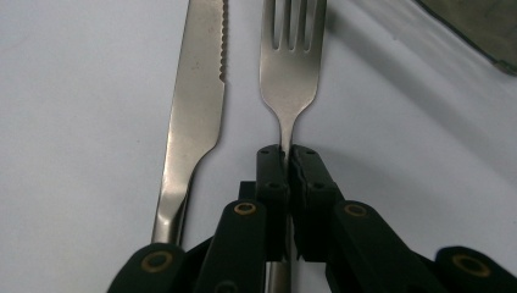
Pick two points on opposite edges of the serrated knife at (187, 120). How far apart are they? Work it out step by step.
Real size ≈ 2.1 cm
Endpoints: (169, 118), (220, 126)
Size in pixels = √((220 − 169)² + (126 − 118)²) = 52 px
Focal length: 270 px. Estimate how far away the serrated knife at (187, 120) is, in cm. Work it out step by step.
Depth = focal length × real size / size in pixels = 270 × 2.1 / 52 = 10.9 cm
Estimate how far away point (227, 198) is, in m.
0.111
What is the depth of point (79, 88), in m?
0.110
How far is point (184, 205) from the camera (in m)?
0.110
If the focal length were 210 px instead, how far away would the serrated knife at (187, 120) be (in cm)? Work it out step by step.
Depth = focal length × real size / size in pixels = 210 × 2.1 / 52 = 8.5 cm
